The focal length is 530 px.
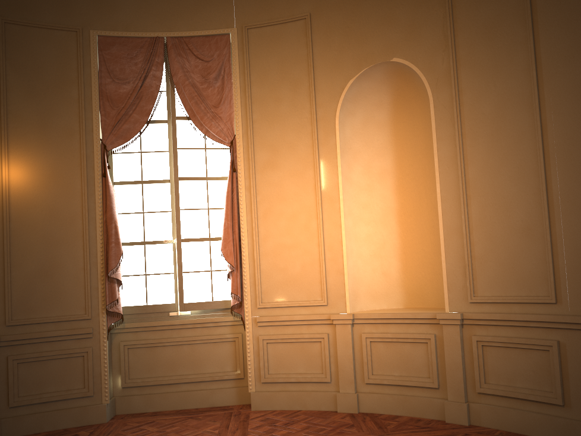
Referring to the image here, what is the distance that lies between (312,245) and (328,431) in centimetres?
168

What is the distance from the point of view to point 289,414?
4770 millimetres

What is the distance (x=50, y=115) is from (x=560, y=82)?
4.41m

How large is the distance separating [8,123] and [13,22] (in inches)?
37.6

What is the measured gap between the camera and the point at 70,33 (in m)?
5.28

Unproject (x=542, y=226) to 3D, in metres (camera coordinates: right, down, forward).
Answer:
(1.81, 0.06, 3.72)

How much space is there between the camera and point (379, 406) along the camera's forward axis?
15.0 feet

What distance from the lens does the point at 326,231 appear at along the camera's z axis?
496 centimetres

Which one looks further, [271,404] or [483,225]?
[271,404]

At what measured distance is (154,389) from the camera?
5260 millimetres

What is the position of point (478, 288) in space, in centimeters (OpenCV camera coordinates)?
(150, 56, 411)

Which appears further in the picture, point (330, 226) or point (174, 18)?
point (174, 18)

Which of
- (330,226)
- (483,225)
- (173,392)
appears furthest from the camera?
(173,392)

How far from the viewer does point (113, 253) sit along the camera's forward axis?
4.99 m

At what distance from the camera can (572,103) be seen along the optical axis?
3.54 m

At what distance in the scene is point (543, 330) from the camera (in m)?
3.69

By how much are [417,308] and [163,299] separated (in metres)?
2.52

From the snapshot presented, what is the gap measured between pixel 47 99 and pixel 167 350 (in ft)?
8.77

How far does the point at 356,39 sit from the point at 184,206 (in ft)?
7.61

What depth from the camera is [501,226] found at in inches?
157

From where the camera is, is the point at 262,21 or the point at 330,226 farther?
the point at 262,21

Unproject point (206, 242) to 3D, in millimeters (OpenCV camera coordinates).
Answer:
(-849, 249, 5373)

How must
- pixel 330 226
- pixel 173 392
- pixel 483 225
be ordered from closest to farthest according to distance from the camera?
1. pixel 483 225
2. pixel 330 226
3. pixel 173 392
